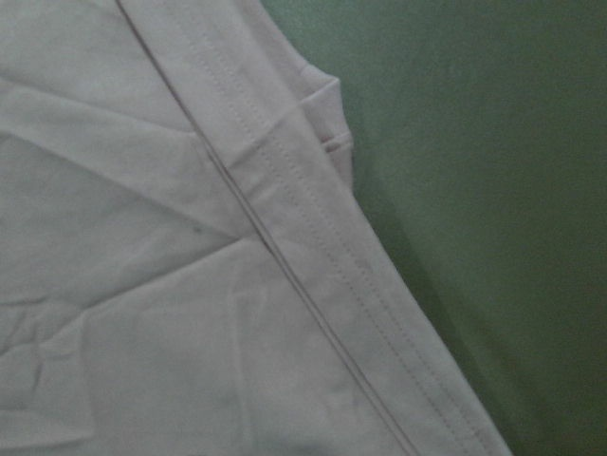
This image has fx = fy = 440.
Give the 3D distance separating point (45,303) and point (255,16). Roughly is fine.
It's about 0.12 m.

does point (359,388) sit further than 0.3 m away from the lens
Yes or no?
No

From this vantage point, how far off is point (248,78)? Roughly is fine.
About 0.16 m from the camera.

How far does the camera sit from point (558,22)? Roughly is fine.
Looks like 0.16 m.

please estimate depth for point (171,259)
Roughly is fine.
Approximately 0.15 m.

